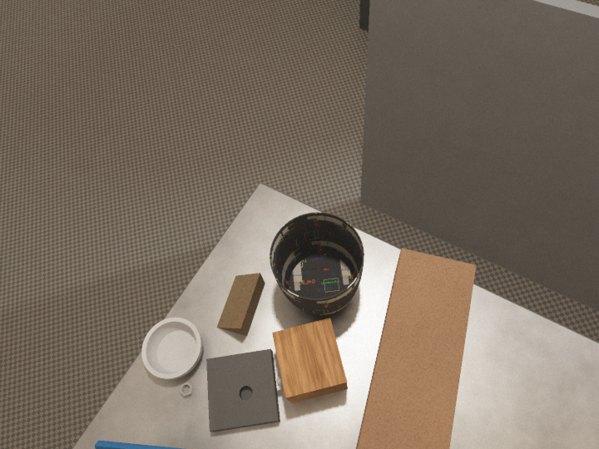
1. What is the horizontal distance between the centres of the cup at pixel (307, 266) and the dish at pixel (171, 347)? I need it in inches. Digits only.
7.1
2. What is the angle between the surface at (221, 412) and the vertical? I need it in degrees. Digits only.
90
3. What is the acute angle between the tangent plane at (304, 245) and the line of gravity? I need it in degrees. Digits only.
9
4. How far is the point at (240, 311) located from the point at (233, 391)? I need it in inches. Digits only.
3.3
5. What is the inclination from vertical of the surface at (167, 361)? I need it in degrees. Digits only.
90
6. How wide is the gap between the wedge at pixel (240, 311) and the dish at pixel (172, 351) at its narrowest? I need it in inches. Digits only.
0.8
